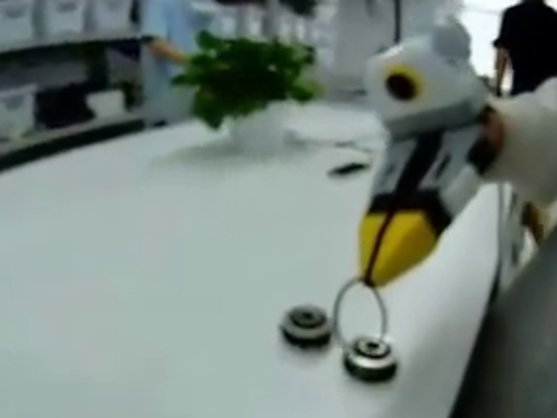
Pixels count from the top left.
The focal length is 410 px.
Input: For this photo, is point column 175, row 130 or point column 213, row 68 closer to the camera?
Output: Point column 213, row 68 is in front.
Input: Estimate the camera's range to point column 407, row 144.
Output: About 294 millimeters.
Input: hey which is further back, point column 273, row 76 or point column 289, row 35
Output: point column 289, row 35
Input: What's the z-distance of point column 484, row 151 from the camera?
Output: The depth is 247 millimeters.
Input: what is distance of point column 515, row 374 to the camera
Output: Around 242 millimeters.
